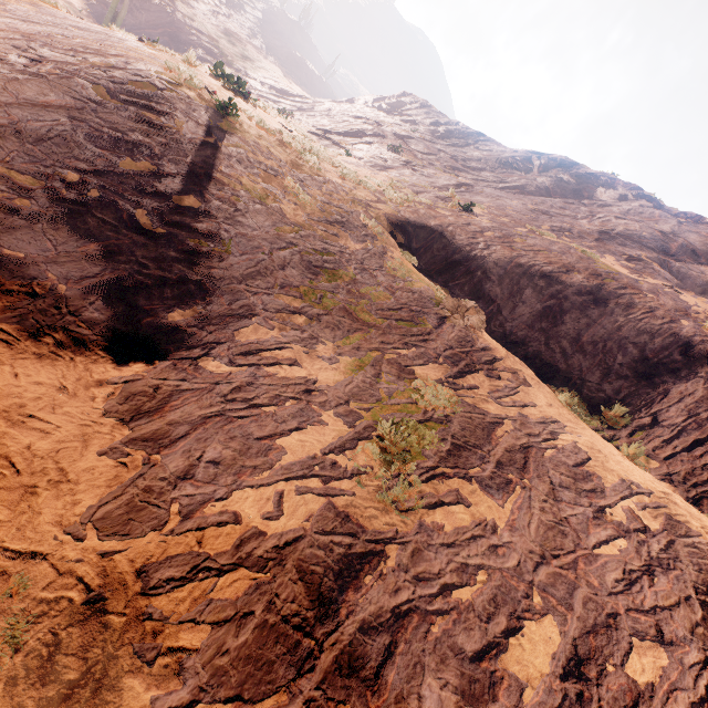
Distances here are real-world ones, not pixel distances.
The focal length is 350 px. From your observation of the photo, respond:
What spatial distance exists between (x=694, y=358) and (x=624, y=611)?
8.30 m

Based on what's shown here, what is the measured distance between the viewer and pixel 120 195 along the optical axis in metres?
6.07

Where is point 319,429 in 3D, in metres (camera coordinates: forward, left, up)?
(4.71, 0.46, -1.01)

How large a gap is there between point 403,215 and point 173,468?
33.6 feet

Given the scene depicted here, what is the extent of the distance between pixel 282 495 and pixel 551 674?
2.97m

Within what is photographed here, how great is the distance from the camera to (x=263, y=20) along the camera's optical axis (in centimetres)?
6925

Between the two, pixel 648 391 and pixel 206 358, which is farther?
pixel 648 391

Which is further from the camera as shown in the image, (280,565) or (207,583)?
(280,565)

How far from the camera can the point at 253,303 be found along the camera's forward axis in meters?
6.24

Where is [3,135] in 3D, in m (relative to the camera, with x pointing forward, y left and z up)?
(5.49, 5.43, 3.39)

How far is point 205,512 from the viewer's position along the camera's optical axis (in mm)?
3469

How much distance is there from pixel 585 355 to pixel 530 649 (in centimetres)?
872

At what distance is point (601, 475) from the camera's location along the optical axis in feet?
17.7

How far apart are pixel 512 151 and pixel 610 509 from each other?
41059mm

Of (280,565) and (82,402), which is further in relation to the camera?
(82,402)

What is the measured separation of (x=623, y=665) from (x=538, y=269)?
999 centimetres

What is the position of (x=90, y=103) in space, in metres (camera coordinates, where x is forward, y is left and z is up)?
(6.64, 4.95, 4.70)

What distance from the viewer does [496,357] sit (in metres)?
7.73

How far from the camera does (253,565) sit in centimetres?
323

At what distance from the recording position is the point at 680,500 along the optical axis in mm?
5395

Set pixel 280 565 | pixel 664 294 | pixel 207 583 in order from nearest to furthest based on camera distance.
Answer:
1. pixel 207 583
2. pixel 280 565
3. pixel 664 294

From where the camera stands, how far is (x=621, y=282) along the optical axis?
11.3 m

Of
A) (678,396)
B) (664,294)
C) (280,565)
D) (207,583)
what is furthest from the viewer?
(664,294)
